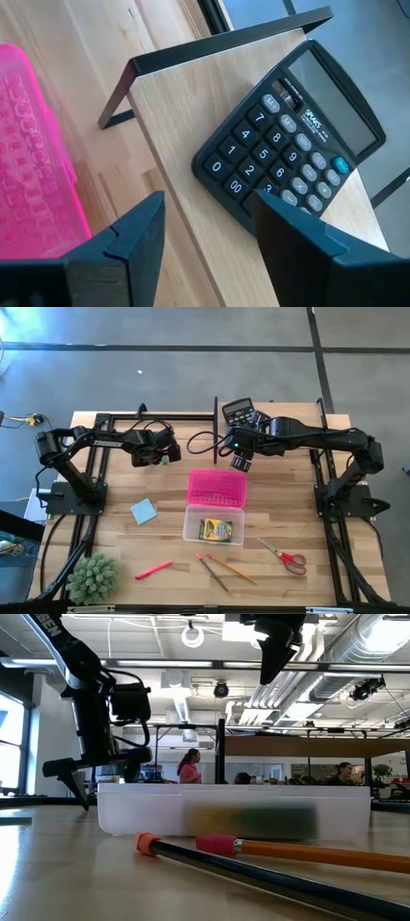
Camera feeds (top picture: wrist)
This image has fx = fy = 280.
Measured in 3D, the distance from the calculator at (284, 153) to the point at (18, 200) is 26.3 centimetres.
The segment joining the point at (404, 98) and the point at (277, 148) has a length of 256.4 centimetres.
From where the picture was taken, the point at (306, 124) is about 23.4 centimetres away.
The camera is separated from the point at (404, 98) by 225.7 centimetres.
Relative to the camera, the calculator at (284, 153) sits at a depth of 22.4 centimetres.
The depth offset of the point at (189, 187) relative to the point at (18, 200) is -6.3 centimetres.
